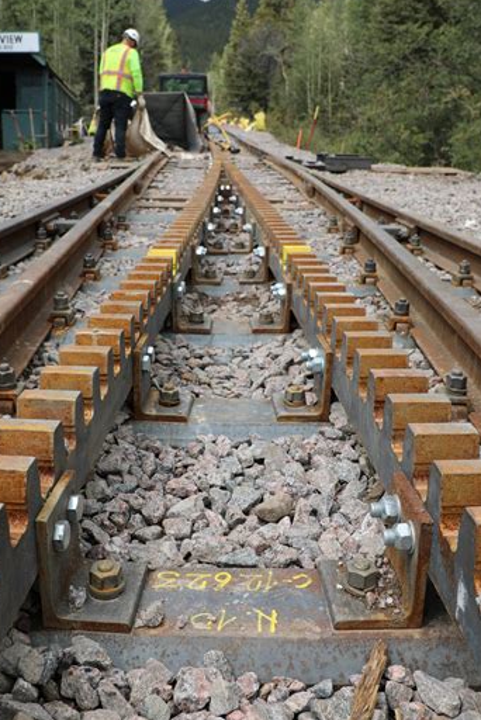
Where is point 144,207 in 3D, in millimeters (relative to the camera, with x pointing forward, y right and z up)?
(6728, -859, 1360)

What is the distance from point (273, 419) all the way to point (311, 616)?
4.04 feet

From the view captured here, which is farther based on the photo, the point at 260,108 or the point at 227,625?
the point at 260,108

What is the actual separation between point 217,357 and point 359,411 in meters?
1.44

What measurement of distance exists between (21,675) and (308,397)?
1745 mm

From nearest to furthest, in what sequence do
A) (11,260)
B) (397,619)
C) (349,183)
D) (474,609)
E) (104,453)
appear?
(474,609) → (397,619) → (104,453) → (11,260) → (349,183)

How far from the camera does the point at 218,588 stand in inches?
71.0

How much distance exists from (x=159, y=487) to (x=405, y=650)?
1.02 m

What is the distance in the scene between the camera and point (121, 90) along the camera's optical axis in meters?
11.2

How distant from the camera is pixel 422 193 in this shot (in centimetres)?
884

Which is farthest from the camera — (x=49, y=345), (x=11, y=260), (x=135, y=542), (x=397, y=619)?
(x=11, y=260)

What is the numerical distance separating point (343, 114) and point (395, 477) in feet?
134

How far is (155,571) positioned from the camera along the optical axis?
1.87 m

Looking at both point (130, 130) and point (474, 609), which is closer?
point (474, 609)

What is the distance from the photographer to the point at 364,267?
14.3ft

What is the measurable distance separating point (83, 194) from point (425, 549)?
536 centimetres

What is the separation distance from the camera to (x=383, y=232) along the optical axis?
186 inches

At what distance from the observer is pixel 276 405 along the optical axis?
2943mm

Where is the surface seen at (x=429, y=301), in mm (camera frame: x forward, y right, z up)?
(3333, 823, 255)

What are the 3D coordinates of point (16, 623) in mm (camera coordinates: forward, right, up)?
(1632, -476, -558)

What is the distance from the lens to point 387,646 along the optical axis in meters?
1.58

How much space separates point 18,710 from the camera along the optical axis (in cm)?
139

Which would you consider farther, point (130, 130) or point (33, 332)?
point (130, 130)
